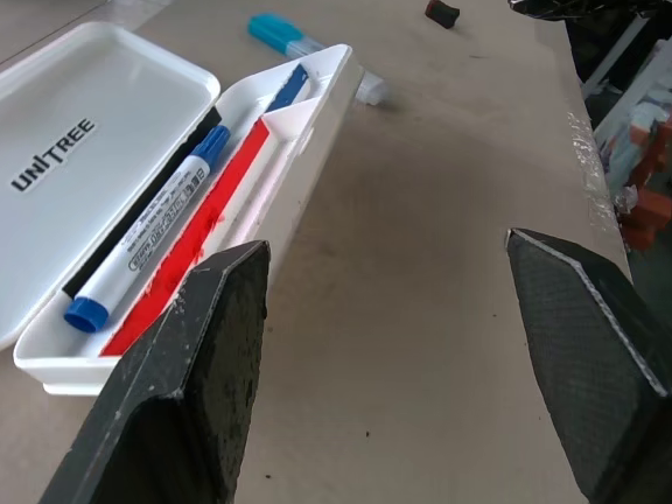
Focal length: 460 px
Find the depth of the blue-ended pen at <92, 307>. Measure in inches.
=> 6.3 inches
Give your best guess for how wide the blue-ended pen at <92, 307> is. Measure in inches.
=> 0.5 inches
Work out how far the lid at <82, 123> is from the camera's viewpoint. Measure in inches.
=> 8.6 inches
